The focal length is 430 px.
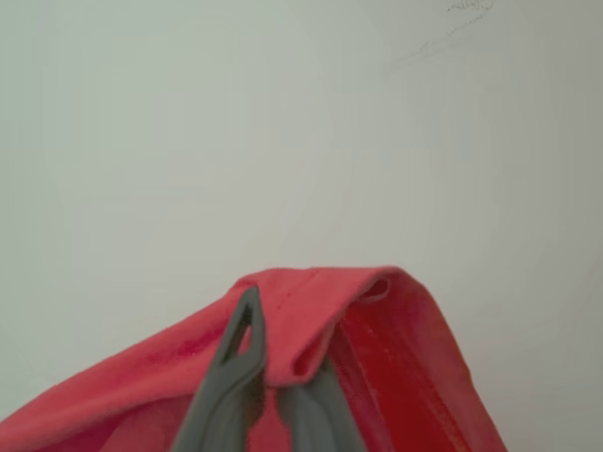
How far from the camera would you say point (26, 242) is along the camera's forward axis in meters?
0.482

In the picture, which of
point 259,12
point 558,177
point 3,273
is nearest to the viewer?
point 558,177

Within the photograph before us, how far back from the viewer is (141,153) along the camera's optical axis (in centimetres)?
39.8

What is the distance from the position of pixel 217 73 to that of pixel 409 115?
153mm

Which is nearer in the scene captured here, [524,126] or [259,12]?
[524,126]

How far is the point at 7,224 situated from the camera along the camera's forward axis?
1.588 feet

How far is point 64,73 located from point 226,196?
216 mm

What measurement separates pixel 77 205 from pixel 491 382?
1.440 ft

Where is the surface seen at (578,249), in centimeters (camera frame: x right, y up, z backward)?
(17.7, -1.5, -28.1)

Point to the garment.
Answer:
(331,310)

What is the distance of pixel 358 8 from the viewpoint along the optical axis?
30.8 cm

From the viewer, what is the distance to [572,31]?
0.270 m

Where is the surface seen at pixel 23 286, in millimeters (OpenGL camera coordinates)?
(-335, -71, -487)

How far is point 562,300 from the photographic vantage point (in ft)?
0.942

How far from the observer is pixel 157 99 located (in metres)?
0.370

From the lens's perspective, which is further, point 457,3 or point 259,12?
point 259,12

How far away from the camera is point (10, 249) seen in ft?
1.596

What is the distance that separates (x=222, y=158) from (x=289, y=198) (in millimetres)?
67
